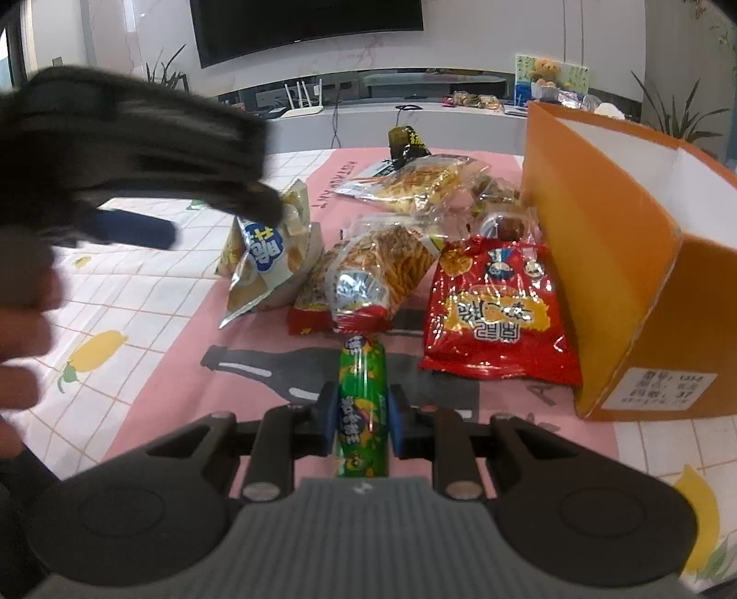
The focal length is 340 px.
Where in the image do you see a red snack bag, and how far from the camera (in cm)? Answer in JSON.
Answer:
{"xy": [498, 314], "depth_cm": 18.8}

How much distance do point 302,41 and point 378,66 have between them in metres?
0.412

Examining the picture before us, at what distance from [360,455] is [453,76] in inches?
72.80

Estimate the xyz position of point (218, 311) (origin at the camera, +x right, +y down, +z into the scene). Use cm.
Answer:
(-11.6, 0.1, 25.8)

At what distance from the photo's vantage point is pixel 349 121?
1.431m

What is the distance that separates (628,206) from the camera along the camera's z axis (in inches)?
4.59

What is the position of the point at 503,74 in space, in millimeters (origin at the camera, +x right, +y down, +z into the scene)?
(694, -1178, 1337)

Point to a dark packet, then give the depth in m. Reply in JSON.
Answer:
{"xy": [406, 141], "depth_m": 0.392}

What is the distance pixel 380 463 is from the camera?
0.107 m

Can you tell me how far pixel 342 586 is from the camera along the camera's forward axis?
0.129 ft

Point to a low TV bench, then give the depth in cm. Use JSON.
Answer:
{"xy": [415, 88], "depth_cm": 150.9}

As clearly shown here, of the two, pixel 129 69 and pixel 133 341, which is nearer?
pixel 133 341

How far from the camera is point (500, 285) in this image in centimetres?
20.4

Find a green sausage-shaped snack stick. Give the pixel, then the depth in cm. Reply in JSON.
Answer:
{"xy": [363, 401], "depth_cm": 11.8}

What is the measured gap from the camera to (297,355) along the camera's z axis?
218 mm

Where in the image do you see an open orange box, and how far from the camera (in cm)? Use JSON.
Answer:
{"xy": [613, 258], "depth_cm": 13.5}

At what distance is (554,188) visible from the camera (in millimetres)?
229

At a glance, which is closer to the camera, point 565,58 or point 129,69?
point 565,58

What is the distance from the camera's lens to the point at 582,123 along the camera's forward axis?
0.929 feet

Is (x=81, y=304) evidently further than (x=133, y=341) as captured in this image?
Yes

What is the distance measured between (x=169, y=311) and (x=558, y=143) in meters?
0.344

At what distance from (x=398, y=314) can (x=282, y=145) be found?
162.6 centimetres
